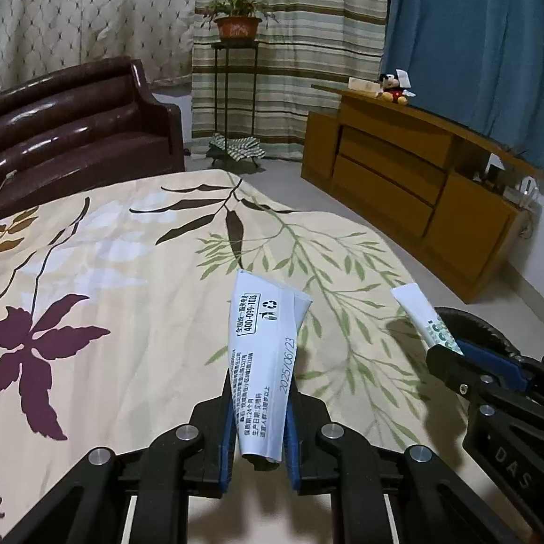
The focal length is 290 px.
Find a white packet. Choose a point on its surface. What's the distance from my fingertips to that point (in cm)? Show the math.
Where the fingertips would meet: at (258, 381), depth: about 13.1 cm
White packet: at (268, 311), depth: about 11.9 cm
Ahead = object depth - fingertip depth = 11.9 - 13.1 = -1.2 cm
Right of the fingertips: about 0.4 cm
Down from the fingertips: about -3.3 cm
Distance = sqrt(ahead^2 + right^2 + down^2) = sqrt((-1.2)^2 + 0.4^2 + (-3.3)^2) = 3.5 cm
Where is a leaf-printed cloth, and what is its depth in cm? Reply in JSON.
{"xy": [72, 327], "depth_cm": 17.7}
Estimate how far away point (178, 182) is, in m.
0.386
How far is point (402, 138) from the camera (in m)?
1.018
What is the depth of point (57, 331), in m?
0.174
